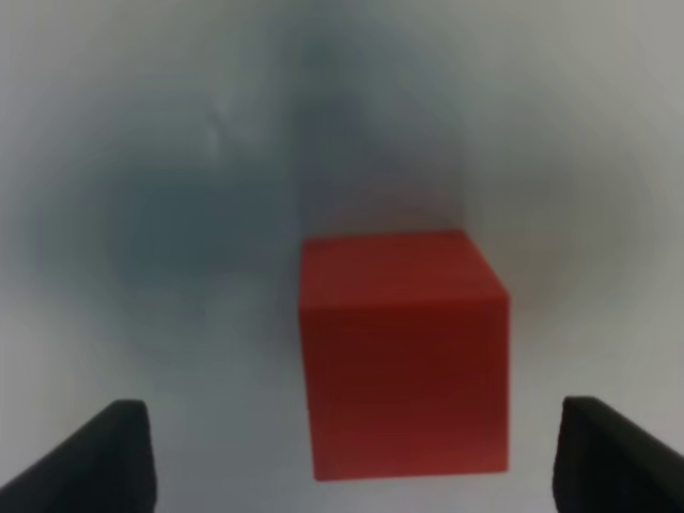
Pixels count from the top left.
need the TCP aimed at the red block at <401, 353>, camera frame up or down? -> up
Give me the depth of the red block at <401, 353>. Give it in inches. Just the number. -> 5
